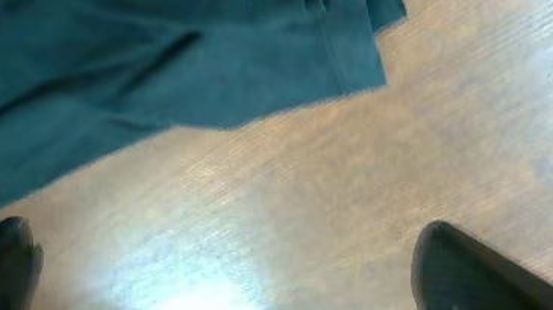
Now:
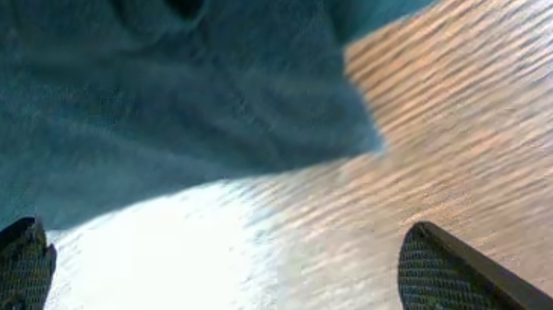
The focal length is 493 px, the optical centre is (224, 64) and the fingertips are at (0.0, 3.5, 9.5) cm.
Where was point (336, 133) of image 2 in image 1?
[372, 75]
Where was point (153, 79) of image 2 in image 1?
[294, 45]
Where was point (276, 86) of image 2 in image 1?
[352, 49]
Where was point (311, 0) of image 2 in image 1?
[362, 11]
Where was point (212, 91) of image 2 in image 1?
[321, 51]
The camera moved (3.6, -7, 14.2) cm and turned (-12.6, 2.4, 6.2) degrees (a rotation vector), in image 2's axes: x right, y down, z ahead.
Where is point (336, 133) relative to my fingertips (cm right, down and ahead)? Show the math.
In image 1: (372, 75)
Lens distortion: small
With the camera's turn undone = (372, 75) rotated by (12.6, -2.4, -6.2) degrees = (347, -49)
Disparity in y = -49 - 133 = -182 px
Pixels from centre = -49 - 64 = -113 px
Depth = (focal length * move down - pixels from centre * move ahead) / disparity = (493 * (-7) - (-113) * 14.2) / (-182) = (-3451 - (-1604.6)) / (-182) = -1846.4 / (-182) = 10.1 cm
Right of the camera = (x - centre x) * depth / focal length = (336 - 224) * 10.1 / 493 = 2.3 cm
Down from the camera = (y - centre y) * depth / focal length = (133 - 64) * 10.1 / 493 = 1.4 cm
Offset = (right, down, depth) - fingertips = (2.3, 1.4, 10.1) - (0.0, 3.5, 9.5) = (2.3, -2.1, 0.6) cm
Would the fingertips close on that exact spot? no
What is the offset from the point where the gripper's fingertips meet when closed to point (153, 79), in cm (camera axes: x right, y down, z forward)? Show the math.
In image 1: (294, 45)
Lens distortion: small
With the camera's turn undone = (294, 45) rotated by (12.6, -2.4, -6.2) degrees = (267, -72)
Disparity in y = -72 - 79 = -151 px
Pixels from centre = -72 - 64 = -136 px
Depth = (focal length * move down - pixels from centre * move ahead) / disparity = (493 * (-7) - (-136) * 14.2) / (-151) = (-3451 - (-1931.2)) / (-151) = -1519.8 / (-151) = 10.1 cm
Right of the camera = (x - centre x) * depth / focal length = (153 - 224) * 10.1 / 493 = -1.5 cm
Down from the camera = (y - centre y) * depth / focal length = (79 - 64) * 10.1 / 493 = 0.3 cm
Offset = (right, down, depth) - fingertips = (-1.5, 0.3, 10.1) - (0.0, 3.5, 9.5) = (-1.5, -3.2, 0.6) cm
Would the fingertips close on that exact spot? no
